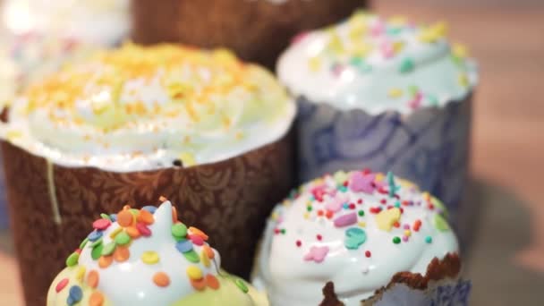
1. Depth to the glazed cupcake seen at x=383, y=102, please. (Unit: centimeters) Digits only.
52.5
2. Out of point x=500, y=233 and point x=42, y=207, which one is the farther away?
point x=500, y=233
3. Check whether the distance from the camera to the cake top seen at x=378, y=66 exceeds 92cm.
no
4. Not the pixel distance, the real one: how far is the glazed cupcake seen at x=383, y=102 from the cake top seen at x=378, y=66 (centimeters)? Digits only.
1.4
5. Depth reading at the purple paper wrapper seen at x=390, y=145 (centimeters)? Digits only.
52.6
6. Check whether the distance from the camera to point x=238, y=224 is below 20cm.
no
7. Depth to point x=129, y=168, please. (Unit: centimeters) Digits only.
47.2
